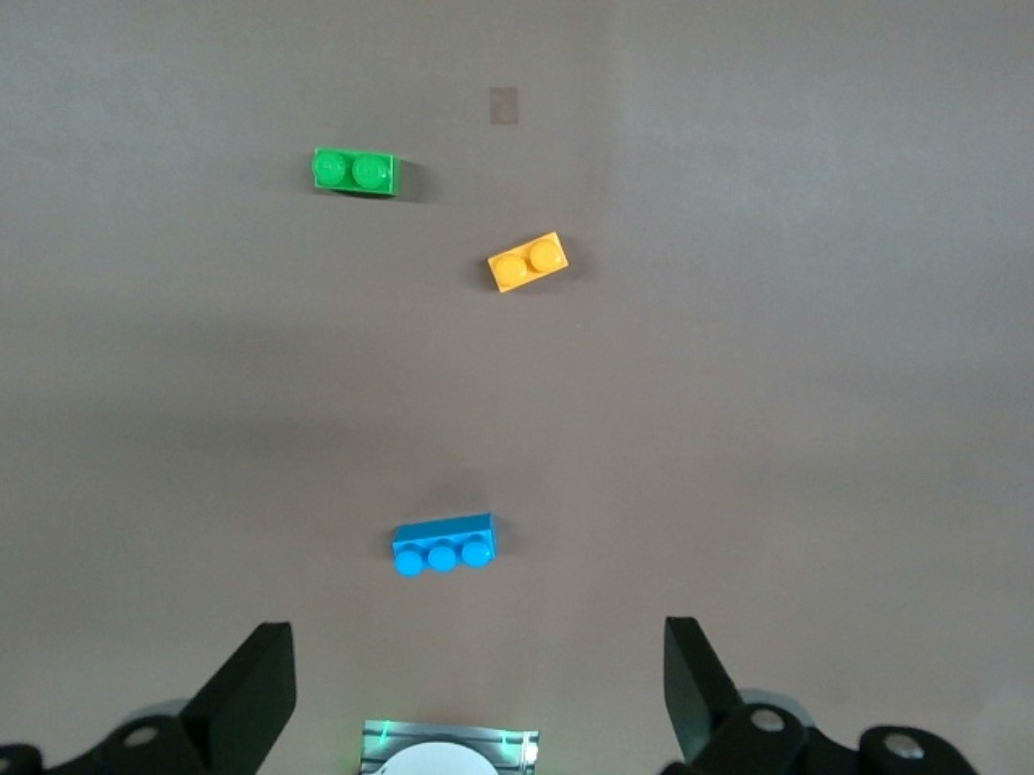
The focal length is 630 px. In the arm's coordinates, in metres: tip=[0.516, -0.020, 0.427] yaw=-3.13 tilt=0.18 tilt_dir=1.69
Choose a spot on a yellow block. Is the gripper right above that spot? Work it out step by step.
Yellow block: at (529, 262)
Going straight down, the gripper lands at: (500, 336)
Offset right in the image ≈ 0.026 m
Offset up in the image ≈ 0.070 m
Image right, in the arm's axes = (cos(yaw), sin(yaw)) = (cos(-3.13), sin(-3.13)) = (-1.000, -0.012)
Image up, in the arm's axes = (-sin(yaw), cos(yaw)) = (0.012, -1.000)
Move = offset right × image right + offset up × image up = 0.026 × (-1.000, -0.012) + 0.070 × (0.012, -1.000) = (-0.025, -0.070) m
Target = tip + move = (0.516, -0.020) + (-0.025, -0.070) = (0.491, -0.090) m
Distance to move = √((-0.025)² + (-0.070)²) = 0.074 m
Lined up (within 0.02 m)? 0.074 ≥ 0.02, so no
